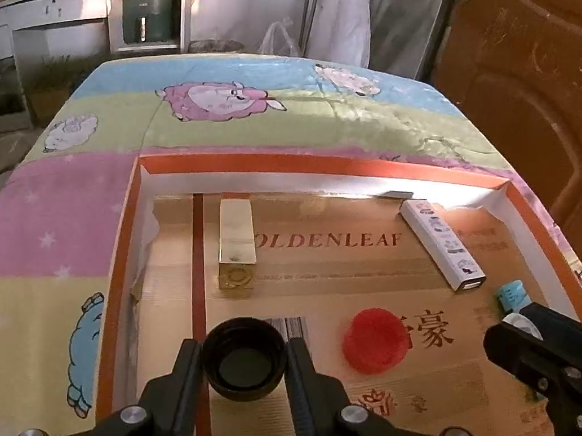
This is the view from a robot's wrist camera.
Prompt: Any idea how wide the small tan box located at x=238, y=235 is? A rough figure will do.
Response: About 17 millimetres.

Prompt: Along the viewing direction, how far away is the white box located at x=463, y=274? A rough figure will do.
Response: About 177 millimetres.

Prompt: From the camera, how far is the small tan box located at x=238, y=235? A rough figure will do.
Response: About 175 millimetres.

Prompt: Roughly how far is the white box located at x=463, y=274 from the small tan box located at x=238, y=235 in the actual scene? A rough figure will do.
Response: About 136 millimetres.

